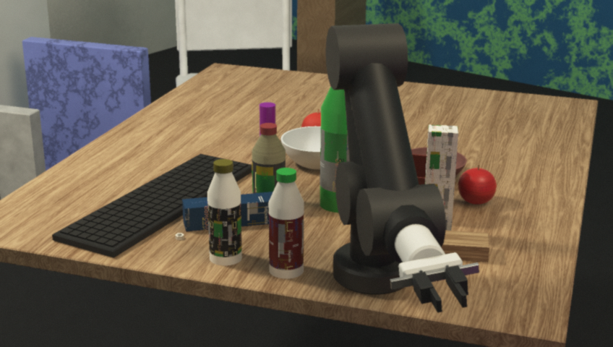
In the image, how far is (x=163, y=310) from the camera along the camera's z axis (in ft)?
9.27

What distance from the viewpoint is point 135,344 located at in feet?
8.71

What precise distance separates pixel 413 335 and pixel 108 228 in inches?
52.44

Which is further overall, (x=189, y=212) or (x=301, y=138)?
(x=301, y=138)

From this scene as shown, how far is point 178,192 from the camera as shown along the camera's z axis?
1.75 m

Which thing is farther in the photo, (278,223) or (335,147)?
(335,147)

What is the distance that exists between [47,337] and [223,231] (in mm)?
1385

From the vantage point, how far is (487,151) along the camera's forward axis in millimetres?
1999

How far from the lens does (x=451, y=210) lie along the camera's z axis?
1588 millimetres

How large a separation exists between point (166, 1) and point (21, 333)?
3203mm

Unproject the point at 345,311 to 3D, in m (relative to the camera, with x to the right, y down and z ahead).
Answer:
(0.057, 0.204, 1.406)

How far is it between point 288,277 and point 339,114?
320 millimetres

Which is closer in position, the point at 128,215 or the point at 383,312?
the point at 383,312

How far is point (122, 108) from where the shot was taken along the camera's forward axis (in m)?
3.37

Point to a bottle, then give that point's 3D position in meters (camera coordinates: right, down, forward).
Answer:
[224,215], at (-0.128, 0.066, 1.481)

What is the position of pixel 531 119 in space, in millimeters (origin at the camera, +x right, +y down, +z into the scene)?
(520, -124, 2194)

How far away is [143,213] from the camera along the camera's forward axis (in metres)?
1.66

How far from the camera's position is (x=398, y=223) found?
1.26 m
